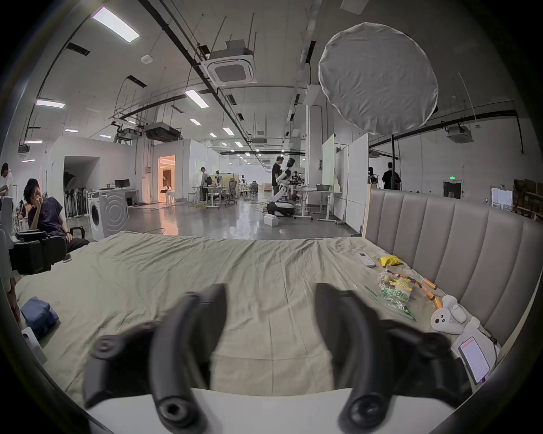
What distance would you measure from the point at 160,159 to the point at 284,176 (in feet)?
20.676

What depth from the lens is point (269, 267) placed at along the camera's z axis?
25.91 inches

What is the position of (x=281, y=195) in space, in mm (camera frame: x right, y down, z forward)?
(253, -575, 4140)

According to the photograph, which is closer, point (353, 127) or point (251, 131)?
point (353, 127)

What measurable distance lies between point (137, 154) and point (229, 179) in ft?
15.312

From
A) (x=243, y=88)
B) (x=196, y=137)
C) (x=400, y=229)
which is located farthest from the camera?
(x=196, y=137)

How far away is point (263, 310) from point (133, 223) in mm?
4537

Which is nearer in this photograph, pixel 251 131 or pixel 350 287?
pixel 350 287

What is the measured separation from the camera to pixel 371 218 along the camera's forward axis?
0.924m

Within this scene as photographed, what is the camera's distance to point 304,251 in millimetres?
830

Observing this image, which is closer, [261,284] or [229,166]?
[261,284]

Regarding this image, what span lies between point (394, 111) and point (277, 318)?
1.310 m

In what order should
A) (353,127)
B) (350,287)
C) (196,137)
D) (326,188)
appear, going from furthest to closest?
(196,137), (353,127), (326,188), (350,287)

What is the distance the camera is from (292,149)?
719.8 centimetres

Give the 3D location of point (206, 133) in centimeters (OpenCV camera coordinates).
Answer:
(-324.5, -415.4, 688.5)

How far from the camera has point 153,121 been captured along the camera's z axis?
504.2 cm

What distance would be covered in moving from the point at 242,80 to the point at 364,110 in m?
3.258

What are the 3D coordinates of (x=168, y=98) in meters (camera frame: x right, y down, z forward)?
(-3.277, -3.779, 3.483)

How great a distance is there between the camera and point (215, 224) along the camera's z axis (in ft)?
11.174

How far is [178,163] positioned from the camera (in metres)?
6.288

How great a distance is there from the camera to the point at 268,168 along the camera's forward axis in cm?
716.3

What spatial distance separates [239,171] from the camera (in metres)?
7.183

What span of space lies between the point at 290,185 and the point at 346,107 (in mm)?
3413
